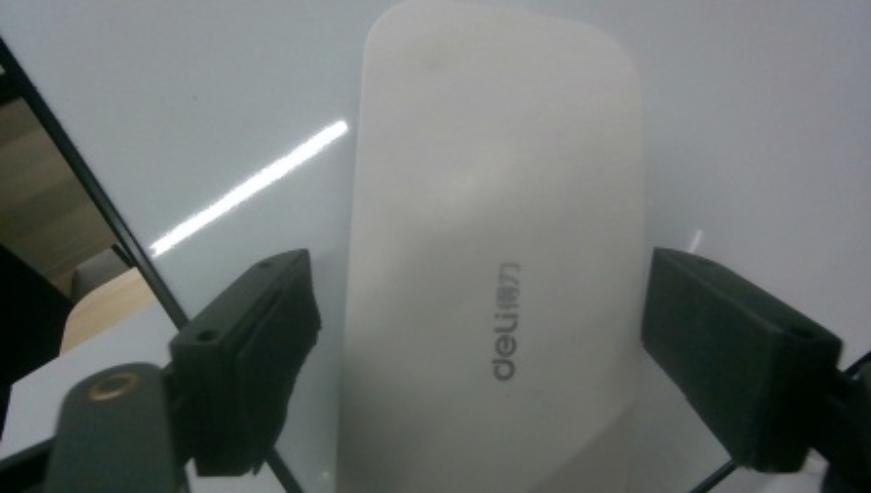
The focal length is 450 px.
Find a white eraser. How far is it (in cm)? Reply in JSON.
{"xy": [494, 255], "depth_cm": 8.9}
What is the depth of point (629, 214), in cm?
9.3
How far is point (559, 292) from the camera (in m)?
0.090
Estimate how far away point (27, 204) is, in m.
1.135
